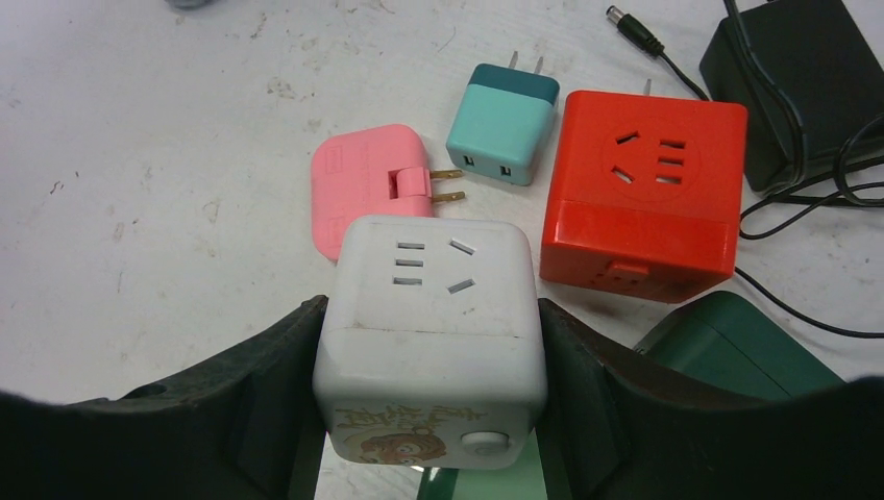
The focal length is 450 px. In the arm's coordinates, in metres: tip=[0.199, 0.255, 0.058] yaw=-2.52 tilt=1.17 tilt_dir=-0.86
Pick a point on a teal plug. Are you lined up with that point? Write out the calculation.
Teal plug: pixel (501, 127)
Spot straight below the gripper: (429, 304)
Offset right in the picture ≈ 0.024 m
Offset up in the picture ≈ 0.082 m
Picture right, in the arm's axes = (cos(yaw), sin(yaw)) = (cos(-2.52), sin(-2.52)) = (-0.813, -0.582)
Picture up, in the arm's axes = (-sin(yaw), cos(yaw)) = (0.582, -0.813)
Move = offset right × picture right + offset up × picture up = 0.024 × (-0.813, -0.582) + 0.082 × (0.582, -0.813) = (0.028, -0.081) m
New position = tip + move = (0.199, 0.255) + (0.028, -0.081) = (0.227, 0.174) m
Length of the move = √(0.028² + (-0.081)²) = 0.086 m
Lined up (within 0.02 m)? 0.086 ≥ 0.02, so no
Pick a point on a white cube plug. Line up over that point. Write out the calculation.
White cube plug: pixel (431, 369)
Spot straight below the gripper: (429, 304)
Offset right in the picture ≈ 0.009 m
Offset up in the picture ≈ -0.021 m
Picture right, in the arm's axes = (cos(yaw), sin(yaw)) = (cos(-2.52), sin(-2.52)) = (-0.813, -0.582)
Picture up, in the arm's axes = (-sin(yaw), cos(yaw)) = (0.582, -0.813)
Move = offset right × picture right + offset up × picture up = 0.009 × (-0.813, -0.582) + (-0.021) × (0.582, -0.813) = (-0.020, 0.012) m
New position = tip + move = (0.199, 0.255) + (-0.020, 0.012) = (0.179, 0.267) m
Length of the move = √((-0.020)² + 0.012²) = 0.023 m
Lined up to begin with (within 0.02 m)? 0.023 ≥ 0.02, so no
